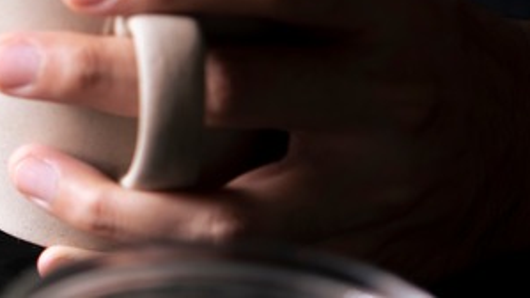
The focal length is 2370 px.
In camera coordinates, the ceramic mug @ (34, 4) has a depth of 55 cm.
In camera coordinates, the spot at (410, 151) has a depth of 59 cm.
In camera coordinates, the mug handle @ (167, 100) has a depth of 52 cm.
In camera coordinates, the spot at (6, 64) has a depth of 55 cm.
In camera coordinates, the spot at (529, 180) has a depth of 63 cm.
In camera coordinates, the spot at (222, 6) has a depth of 55 cm.
